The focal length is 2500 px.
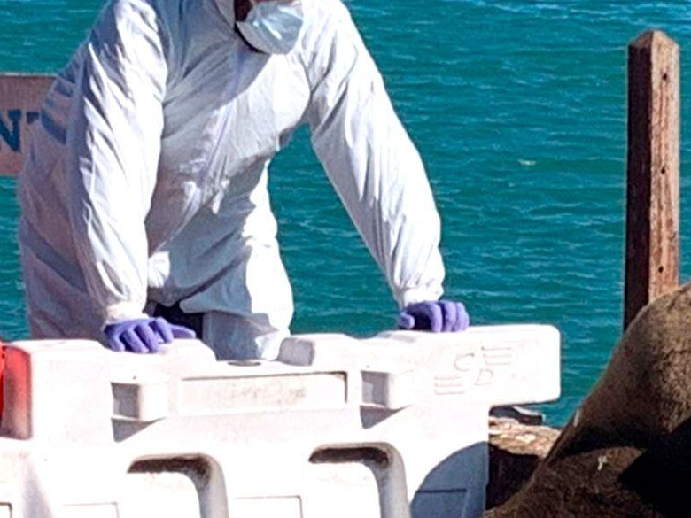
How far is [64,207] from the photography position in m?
7.11

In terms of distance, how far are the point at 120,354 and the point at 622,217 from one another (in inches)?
608

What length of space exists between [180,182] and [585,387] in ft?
34.9

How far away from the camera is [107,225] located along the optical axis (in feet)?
21.7

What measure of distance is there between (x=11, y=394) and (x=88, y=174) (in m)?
0.71

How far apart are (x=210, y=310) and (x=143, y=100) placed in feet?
3.06

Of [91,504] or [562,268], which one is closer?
[91,504]

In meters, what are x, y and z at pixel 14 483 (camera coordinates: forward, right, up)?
(6.19, -0.82, -0.56)

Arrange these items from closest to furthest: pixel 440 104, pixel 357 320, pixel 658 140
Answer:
pixel 658 140
pixel 357 320
pixel 440 104

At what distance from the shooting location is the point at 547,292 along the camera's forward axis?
19225 mm

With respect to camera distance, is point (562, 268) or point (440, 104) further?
point (440, 104)

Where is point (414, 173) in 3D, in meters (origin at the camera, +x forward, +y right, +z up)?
(7.22, 0.20, 0.25)

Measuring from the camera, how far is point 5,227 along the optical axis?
22.3m

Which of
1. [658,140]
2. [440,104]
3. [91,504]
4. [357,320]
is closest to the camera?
[91,504]

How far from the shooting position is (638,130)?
822 cm

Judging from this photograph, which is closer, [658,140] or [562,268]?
[658,140]

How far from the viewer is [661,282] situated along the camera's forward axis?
8.22 meters

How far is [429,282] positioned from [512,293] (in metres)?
12.1

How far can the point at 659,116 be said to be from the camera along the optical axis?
323 inches

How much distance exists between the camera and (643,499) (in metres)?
6.60

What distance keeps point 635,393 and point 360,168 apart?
1032 millimetres

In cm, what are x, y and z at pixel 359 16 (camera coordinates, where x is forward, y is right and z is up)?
(3034, 17, 293)

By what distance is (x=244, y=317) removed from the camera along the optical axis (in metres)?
7.51
